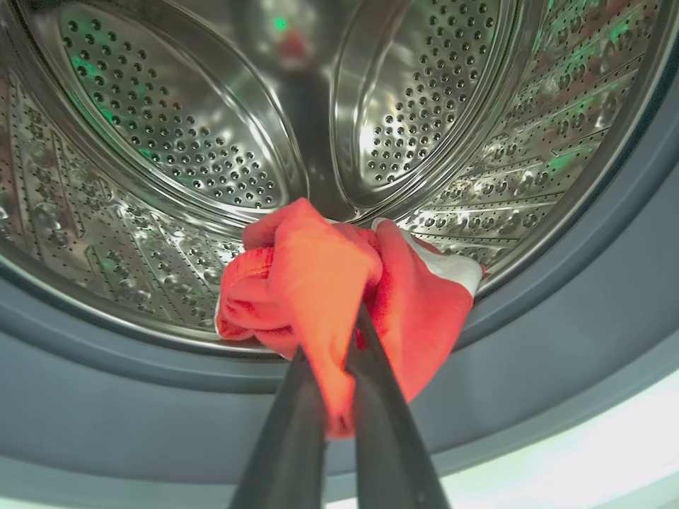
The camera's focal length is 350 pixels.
point column 544, row 491/point column 54, row 475 farther from lens - point column 544, row 491
point column 155, row 355/point column 177, row 73 farther from lens - point column 177, row 73
point column 223, row 67/point column 75, row 419 farther from lens - point column 223, row 67
point column 1, row 490 range from camera - 0.119 m
point column 1, row 490 to point column 544, row 491 straight line - 0.227 m
